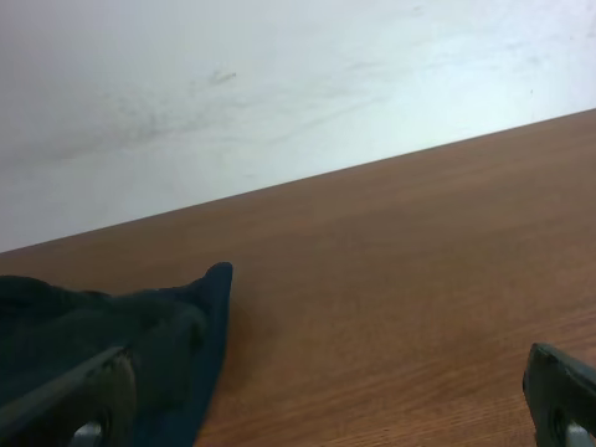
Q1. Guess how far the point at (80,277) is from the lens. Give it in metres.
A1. 0.519

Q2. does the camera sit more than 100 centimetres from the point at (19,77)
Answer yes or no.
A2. No.

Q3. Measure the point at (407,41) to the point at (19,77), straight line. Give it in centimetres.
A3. 50.9

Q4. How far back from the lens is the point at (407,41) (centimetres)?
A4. 54.8

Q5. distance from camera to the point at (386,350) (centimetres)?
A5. 30.6

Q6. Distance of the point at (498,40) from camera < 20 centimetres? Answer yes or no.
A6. No.

